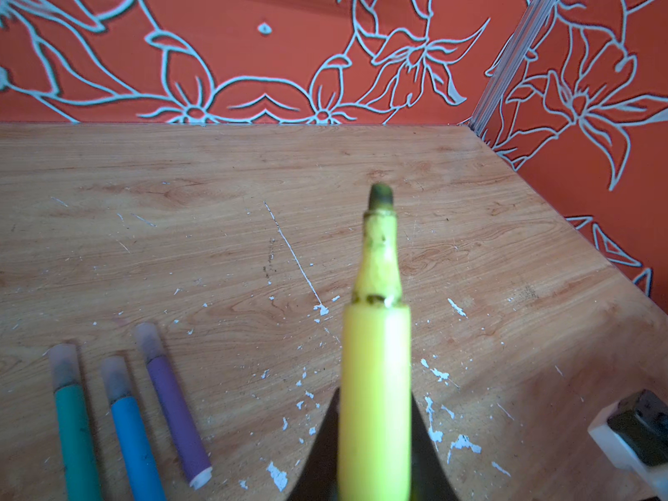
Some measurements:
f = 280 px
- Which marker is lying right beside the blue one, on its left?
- The teal green marker
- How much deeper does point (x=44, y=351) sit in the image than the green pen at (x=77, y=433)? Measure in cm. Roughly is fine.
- ~4 cm
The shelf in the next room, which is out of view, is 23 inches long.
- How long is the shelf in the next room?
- The shelf in the next room is 23 inches long.
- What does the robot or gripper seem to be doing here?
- Handling marker pens
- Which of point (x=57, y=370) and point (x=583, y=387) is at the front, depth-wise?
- point (x=57, y=370)
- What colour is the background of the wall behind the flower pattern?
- The wall's background is a reddish orange.
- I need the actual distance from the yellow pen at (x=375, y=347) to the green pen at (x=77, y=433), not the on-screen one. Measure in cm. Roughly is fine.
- ~27 cm
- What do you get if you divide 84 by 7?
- Dividing 84 by 7 gives 12.
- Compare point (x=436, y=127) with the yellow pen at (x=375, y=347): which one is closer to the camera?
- the yellow pen at (x=375, y=347)
